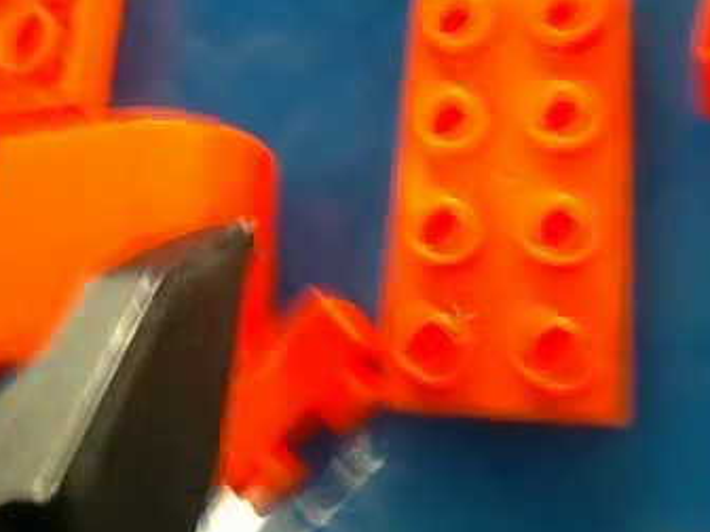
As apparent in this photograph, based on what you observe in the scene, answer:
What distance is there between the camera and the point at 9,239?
11.8cm

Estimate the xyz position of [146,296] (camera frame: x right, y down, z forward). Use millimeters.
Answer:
(-18, 3, 76)

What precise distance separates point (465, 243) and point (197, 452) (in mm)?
46

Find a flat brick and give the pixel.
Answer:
(516, 195)

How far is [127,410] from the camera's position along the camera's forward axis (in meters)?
0.069

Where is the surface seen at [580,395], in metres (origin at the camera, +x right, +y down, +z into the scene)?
(0.028, 0.016, 0.103)

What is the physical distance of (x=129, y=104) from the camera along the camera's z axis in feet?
0.509

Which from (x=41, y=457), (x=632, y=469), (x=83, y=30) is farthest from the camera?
(x=83, y=30)

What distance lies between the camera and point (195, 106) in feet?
0.493

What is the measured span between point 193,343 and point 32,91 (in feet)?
0.296

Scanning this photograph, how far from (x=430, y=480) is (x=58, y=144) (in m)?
0.070

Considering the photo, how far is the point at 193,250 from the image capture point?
8.8cm

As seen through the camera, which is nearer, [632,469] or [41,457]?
[41,457]

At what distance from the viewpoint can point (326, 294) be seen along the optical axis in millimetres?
130

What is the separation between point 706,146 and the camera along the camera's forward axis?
0.114m

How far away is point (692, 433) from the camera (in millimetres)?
107

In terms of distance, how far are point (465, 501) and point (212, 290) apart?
52 millimetres

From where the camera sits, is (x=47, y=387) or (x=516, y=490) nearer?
(x=47, y=387)
